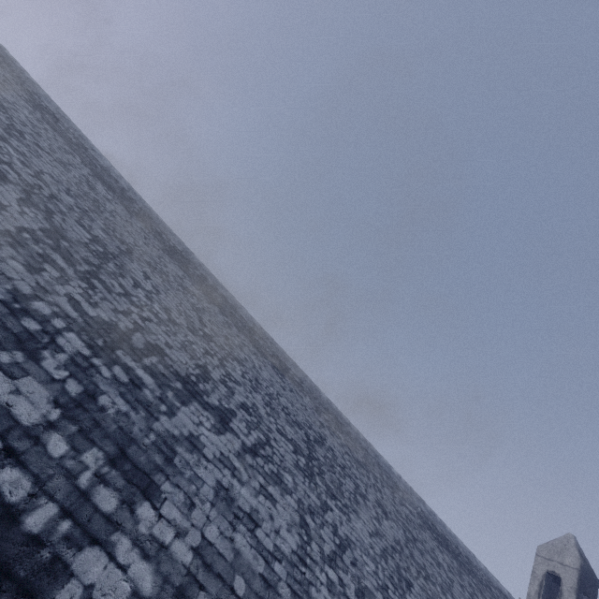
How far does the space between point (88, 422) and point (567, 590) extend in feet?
60.3

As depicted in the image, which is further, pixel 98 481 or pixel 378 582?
pixel 378 582

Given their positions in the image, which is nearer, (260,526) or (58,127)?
(260,526)

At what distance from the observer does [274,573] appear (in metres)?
4.62

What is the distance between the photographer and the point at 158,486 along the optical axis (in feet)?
13.8

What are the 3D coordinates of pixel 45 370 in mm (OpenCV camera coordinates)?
(-3510, 976, 4137)

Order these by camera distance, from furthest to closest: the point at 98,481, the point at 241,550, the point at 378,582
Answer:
1. the point at 378,582
2. the point at 241,550
3. the point at 98,481

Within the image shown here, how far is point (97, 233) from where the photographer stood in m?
7.75

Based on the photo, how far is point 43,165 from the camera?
7984 mm

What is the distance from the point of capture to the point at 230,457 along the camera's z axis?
560 centimetres

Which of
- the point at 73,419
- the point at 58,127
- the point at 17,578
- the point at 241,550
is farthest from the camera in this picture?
the point at 58,127

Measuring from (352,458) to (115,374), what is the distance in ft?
25.2

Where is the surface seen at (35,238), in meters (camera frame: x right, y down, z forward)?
(-5.18, -1.20, 5.87)

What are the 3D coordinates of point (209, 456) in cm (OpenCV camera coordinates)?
(-158, 274, 523)

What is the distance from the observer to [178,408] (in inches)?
216

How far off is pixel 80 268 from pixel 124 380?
112 inches

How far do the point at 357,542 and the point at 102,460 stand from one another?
5755 millimetres

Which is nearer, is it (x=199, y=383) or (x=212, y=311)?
(x=199, y=383)

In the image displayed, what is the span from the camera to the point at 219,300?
1059cm

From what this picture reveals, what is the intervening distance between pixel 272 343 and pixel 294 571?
6.88 m

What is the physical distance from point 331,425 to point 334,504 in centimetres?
327

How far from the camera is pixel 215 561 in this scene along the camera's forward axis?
13.4ft

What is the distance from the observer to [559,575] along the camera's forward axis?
12352 millimetres
